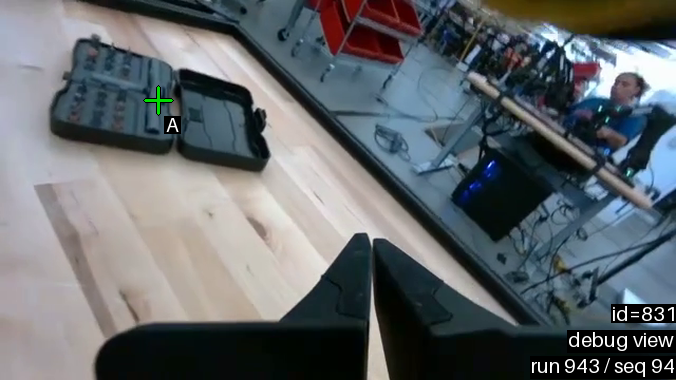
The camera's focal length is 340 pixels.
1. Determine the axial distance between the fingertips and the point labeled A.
25.3 cm
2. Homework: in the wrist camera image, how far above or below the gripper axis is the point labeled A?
2.2 cm up
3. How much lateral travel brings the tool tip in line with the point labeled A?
19.1 cm left
